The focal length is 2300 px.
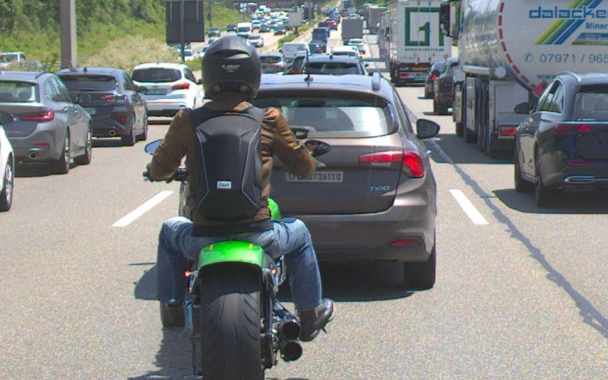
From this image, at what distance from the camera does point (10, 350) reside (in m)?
12.6

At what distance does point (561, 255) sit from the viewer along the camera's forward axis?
1890 cm

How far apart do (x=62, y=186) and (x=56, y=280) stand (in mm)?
12372

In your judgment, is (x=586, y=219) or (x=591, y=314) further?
(x=586, y=219)

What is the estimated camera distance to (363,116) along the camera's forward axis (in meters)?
15.0

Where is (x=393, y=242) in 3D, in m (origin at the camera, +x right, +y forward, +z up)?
(0.57, 14.86, -0.34)

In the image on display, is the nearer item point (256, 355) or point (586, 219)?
point (256, 355)

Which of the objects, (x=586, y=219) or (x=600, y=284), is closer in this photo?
(x=600, y=284)

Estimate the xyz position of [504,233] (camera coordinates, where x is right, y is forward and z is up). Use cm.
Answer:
(183, 2097, -39)

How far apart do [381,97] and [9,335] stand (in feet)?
10.6

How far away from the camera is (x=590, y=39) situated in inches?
1392

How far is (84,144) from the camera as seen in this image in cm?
3201

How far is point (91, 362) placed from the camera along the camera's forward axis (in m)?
12.0

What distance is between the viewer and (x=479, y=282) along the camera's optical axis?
54.8 feet

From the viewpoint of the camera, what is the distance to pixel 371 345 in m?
12.8

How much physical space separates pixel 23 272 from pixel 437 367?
6.18 metres

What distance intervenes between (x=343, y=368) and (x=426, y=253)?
3226 mm

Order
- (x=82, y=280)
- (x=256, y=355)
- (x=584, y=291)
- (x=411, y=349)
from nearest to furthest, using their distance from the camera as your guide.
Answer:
(x=256, y=355) → (x=411, y=349) → (x=584, y=291) → (x=82, y=280)

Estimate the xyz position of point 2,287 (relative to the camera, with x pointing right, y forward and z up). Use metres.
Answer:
(-2.08, 16.07, -0.67)

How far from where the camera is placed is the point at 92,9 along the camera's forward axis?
63846 mm

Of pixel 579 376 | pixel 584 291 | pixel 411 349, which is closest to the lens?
pixel 579 376

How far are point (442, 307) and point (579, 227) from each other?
730cm

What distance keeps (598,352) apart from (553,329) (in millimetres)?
1068
